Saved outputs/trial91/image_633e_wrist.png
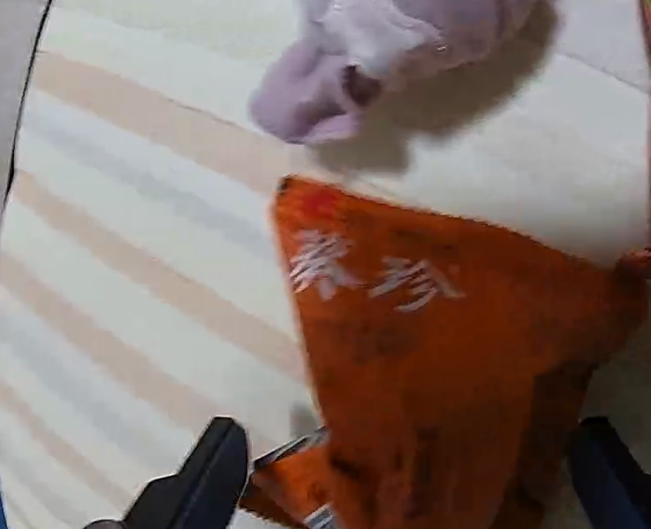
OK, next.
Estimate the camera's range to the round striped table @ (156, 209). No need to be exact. About 13 centimeters
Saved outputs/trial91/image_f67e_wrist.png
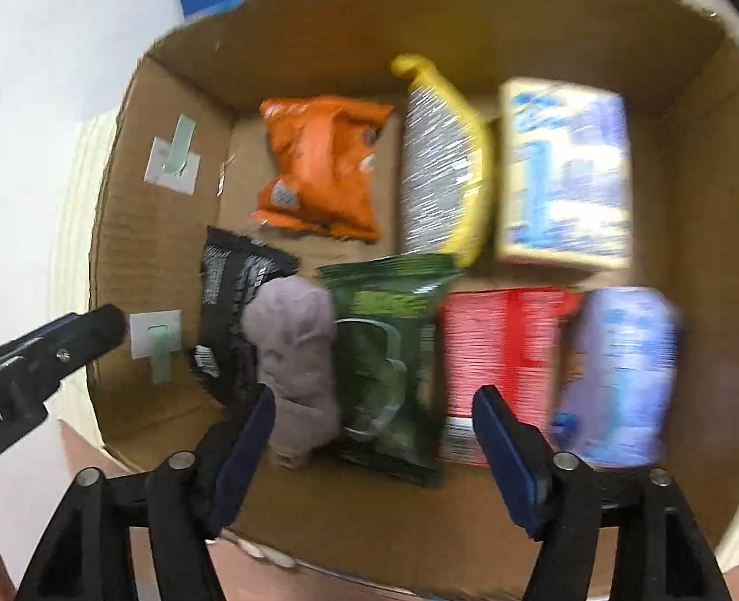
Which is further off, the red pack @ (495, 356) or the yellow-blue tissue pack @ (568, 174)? The red pack
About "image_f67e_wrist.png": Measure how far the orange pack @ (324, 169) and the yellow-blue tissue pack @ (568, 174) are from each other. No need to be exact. About 11 centimeters
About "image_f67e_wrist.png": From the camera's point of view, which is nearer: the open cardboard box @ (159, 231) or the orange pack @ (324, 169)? The orange pack
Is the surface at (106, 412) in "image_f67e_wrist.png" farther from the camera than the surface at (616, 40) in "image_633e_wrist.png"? Yes
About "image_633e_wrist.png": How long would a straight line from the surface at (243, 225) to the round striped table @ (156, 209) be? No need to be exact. About 3 centimeters
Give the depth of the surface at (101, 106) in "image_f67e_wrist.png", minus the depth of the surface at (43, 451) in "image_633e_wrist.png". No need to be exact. 17 centimeters
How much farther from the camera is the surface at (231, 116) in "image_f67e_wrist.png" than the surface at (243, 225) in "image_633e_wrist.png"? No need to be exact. 9 centimeters
